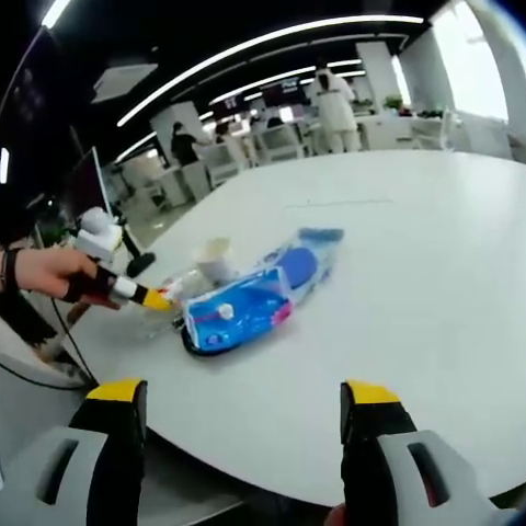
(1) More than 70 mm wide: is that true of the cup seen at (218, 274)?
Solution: No
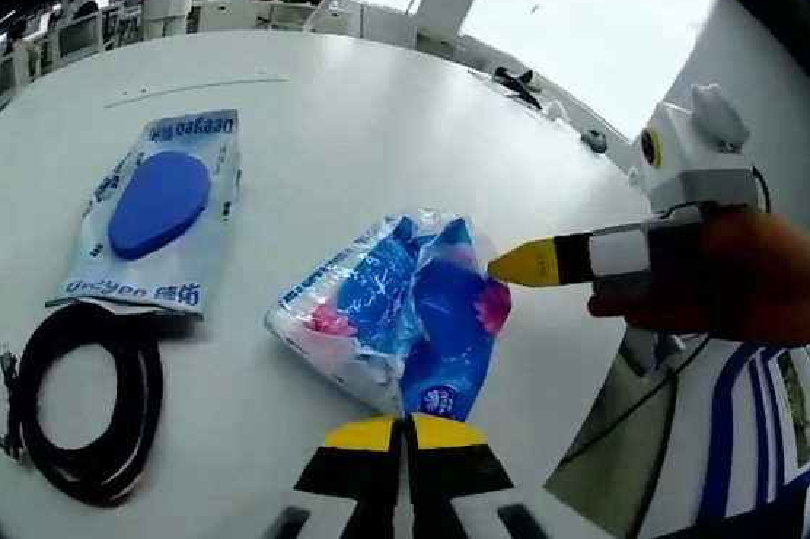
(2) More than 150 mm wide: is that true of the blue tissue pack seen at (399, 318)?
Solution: No
